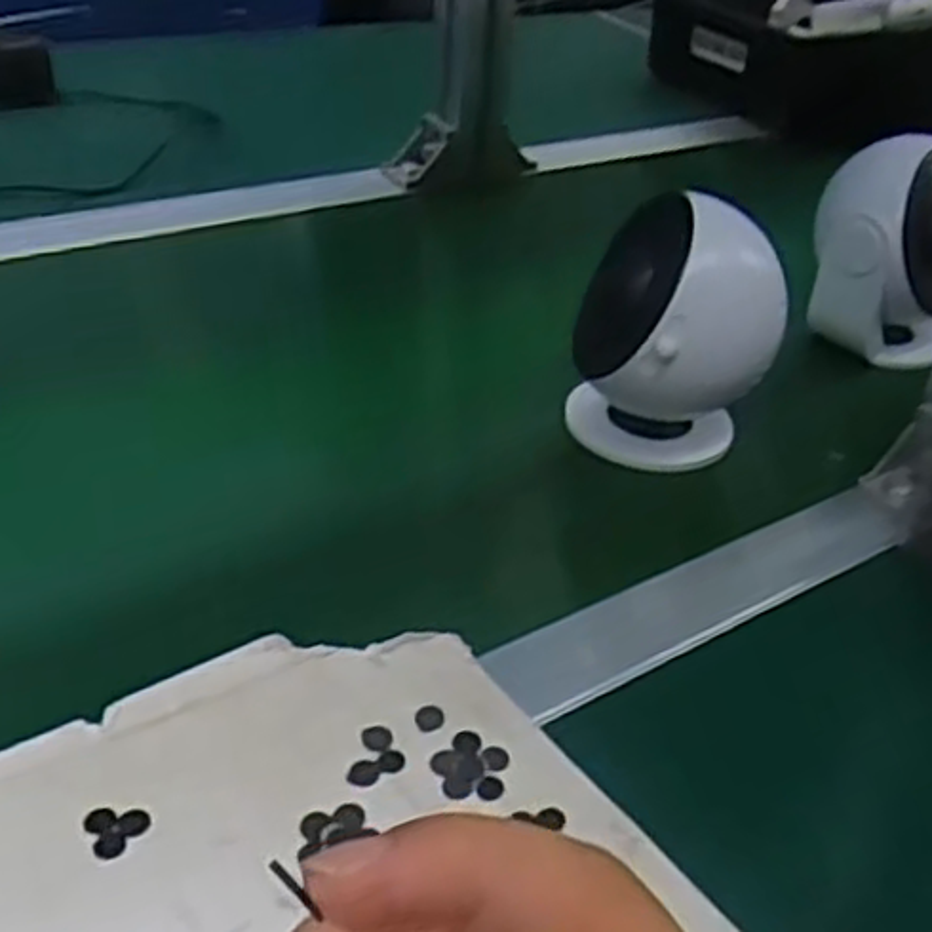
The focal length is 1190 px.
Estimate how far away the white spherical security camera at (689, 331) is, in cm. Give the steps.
Edge pixels: (734, 204), (606, 461)
True span ≈ 13.7 cm
Span in the image = √((734 − 606)² + (461 − 204)²) = 287 px
Depth = focal length × true span ÷ span in the image = 1190 × 13.7 ÷ 287 = 56.8 cm
